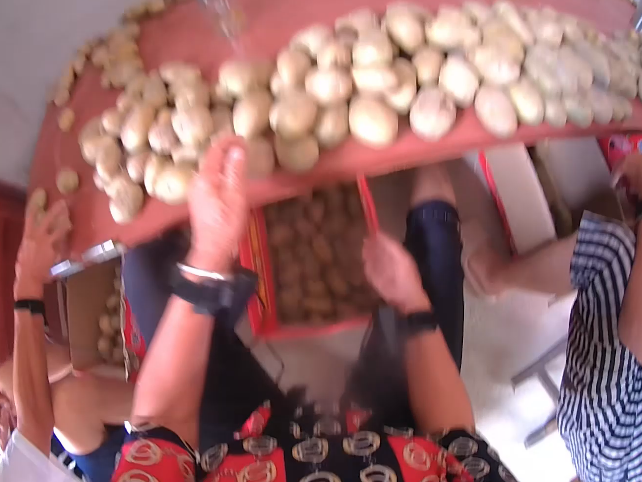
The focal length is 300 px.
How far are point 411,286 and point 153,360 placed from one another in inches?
13.61

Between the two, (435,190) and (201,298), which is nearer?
(201,298)

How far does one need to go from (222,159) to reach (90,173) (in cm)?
40.7

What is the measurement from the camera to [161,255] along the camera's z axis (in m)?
0.424

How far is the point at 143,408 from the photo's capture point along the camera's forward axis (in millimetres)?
238

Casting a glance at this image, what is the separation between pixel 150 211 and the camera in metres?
0.429

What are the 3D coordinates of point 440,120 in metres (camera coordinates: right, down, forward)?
(0.156, -0.157, 0.349)

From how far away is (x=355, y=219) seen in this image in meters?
0.749

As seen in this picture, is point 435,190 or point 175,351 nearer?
point 175,351

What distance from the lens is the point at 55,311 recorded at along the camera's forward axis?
793 mm

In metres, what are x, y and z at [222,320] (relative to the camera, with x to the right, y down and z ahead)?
(-0.111, 0.090, 0.323)

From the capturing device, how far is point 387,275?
48.0 centimetres

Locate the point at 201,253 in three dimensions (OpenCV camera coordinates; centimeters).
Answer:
(-11.8, 1.2, 28.5)

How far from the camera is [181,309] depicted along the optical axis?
26.8cm

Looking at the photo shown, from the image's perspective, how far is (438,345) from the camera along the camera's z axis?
37.5 centimetres

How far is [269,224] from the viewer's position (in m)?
0.779

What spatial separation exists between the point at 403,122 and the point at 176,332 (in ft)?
1.227

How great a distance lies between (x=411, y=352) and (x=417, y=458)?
167mm

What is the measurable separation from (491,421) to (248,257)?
796 mm

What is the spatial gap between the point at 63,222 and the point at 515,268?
94.7cm
